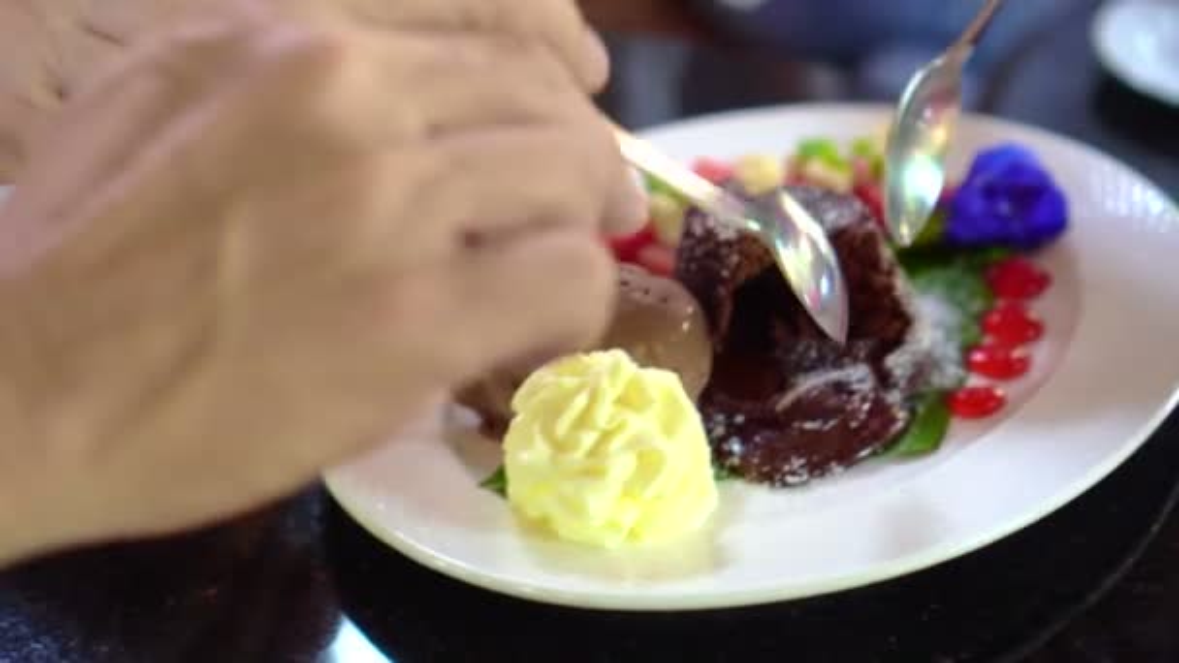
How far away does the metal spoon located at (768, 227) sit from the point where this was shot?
The distance between the lens and the metal spoon located at (768, 227) is 604 millimeters.

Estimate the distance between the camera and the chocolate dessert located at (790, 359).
In camera coordinates, the chocolate dessert located at (790, 359) has a depth of 633 millimeters.

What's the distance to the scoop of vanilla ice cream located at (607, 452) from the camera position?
The distance from the camera to the scoop of vanilla ice cream located at (607, 452) comes out to 551 millimeters.

